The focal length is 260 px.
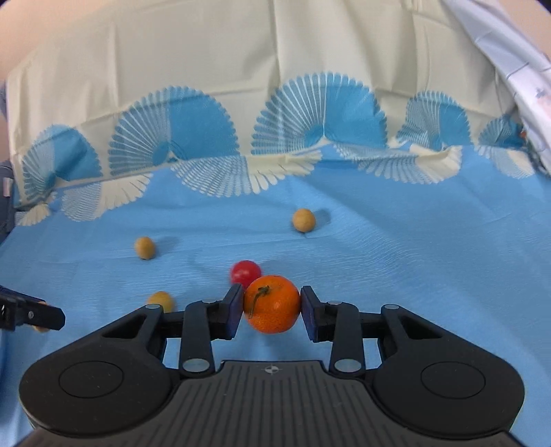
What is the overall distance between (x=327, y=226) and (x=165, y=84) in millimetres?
380

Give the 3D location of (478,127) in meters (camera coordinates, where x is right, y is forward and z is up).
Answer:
(0.519, 0.456, 0.262)

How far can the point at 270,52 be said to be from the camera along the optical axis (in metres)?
0.383

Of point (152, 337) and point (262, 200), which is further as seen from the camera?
point (262, 200)

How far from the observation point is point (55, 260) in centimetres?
29.1

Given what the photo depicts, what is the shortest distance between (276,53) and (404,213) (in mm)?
349

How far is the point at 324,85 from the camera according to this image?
40.5 cm

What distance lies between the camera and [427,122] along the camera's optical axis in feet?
1.446

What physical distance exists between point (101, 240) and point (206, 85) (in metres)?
0.317

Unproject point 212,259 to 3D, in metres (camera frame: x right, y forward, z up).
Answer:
(-0.065, 0.273, -0.030)

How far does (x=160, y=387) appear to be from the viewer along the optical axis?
1.83 inches

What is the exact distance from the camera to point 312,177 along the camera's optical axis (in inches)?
14.72

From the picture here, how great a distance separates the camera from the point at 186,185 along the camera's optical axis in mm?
397

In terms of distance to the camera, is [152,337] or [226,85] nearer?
[152,337]

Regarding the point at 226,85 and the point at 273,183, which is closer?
the point at 273,183

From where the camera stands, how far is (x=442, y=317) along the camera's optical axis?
0.174 meters

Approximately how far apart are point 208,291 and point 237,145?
0.303 metres
